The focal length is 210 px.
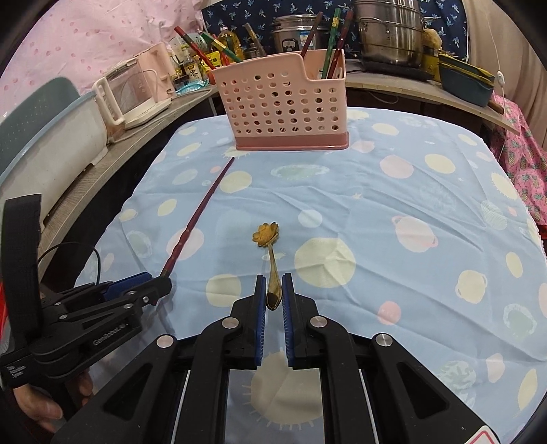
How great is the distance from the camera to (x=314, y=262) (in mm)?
177

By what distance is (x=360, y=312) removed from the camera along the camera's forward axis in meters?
0.141

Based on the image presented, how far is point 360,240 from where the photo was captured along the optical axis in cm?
18.2

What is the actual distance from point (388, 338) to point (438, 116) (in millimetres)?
813

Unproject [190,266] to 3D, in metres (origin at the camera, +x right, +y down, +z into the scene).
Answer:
(-0.085, 0.037, 0.200)

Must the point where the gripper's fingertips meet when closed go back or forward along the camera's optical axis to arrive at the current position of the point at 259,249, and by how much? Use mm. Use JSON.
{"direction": "forward", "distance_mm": 69}

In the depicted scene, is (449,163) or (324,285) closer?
(324,285)

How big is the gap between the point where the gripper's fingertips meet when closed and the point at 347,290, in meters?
0.063

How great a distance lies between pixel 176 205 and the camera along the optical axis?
27.1cm

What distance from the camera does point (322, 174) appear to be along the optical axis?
0.822ft

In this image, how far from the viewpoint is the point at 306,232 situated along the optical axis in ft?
0.656

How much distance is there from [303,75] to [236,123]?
13.6 centimetres

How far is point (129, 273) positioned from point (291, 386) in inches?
8.44

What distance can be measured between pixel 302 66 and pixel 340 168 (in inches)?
5.50

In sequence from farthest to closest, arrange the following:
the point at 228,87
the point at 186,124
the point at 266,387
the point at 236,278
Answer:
the point at 186,124 > the point at 228,87 > the point at 236,278 > the point at 266,387

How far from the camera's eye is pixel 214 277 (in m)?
0.187

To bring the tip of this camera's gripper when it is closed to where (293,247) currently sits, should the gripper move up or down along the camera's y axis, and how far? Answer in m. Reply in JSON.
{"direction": "up", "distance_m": 0.021}

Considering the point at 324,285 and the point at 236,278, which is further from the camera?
the point at 236,278

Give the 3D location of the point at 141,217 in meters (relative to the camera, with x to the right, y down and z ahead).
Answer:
(-0.200, -0.018, 0.272)

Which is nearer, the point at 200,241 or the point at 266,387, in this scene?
the point at 266,387

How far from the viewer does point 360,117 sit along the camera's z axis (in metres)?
0.345

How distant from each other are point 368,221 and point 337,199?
42mm

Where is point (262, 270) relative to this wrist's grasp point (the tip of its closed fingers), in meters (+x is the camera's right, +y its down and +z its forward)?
(-0.012, -0.001, 0.054)

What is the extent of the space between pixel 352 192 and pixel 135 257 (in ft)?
0.887

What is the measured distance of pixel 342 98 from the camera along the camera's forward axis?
228mm

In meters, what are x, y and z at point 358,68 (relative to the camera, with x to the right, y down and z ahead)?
(0.320, -0.617, 0.592)

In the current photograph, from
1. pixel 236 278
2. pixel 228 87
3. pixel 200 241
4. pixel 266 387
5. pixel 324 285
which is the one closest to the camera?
pixel 266 387
